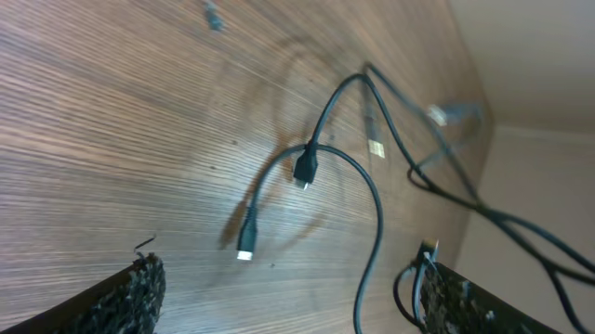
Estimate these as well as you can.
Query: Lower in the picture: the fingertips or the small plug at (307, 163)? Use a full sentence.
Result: In the picture, the fingertips appear lower than the small plug at (307, 163).
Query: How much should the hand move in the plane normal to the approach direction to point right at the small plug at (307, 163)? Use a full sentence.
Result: To line the gripper up with the small plug at (307, 163) in its own frame, it should move 0.4 in right and 2.3 in down.
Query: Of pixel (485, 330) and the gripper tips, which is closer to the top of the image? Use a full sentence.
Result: The gripper tips are nearer the top of the image than pixel (485, 330).
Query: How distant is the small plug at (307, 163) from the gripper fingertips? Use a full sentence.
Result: The separation between the fingertips and the small plug at (307, 163) measures 8.4 in.
